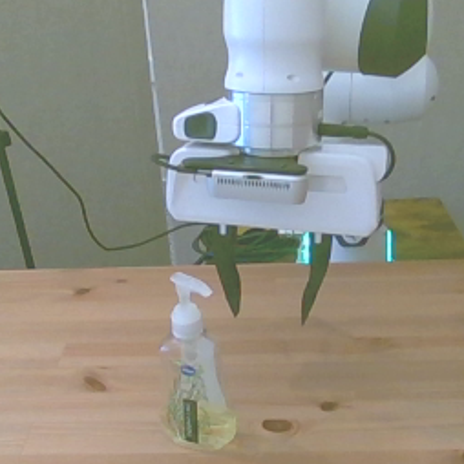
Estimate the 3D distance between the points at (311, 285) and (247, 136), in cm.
15.7
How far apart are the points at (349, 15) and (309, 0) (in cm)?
7.3
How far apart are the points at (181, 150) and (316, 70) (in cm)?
13.7
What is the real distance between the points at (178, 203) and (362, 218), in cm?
17.3
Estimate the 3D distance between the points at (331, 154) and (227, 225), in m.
0.122
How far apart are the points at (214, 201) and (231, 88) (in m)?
0.104
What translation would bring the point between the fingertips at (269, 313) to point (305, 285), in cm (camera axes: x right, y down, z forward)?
3.3, -2.6, -3.6
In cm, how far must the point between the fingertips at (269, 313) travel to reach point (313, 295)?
5.6
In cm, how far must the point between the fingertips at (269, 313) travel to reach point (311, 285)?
6.0
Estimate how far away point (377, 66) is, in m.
0.649
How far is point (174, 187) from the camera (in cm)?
66.9
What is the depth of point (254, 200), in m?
0.655
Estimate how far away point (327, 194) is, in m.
0.634
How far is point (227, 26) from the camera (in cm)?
58.5
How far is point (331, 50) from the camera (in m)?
0.644
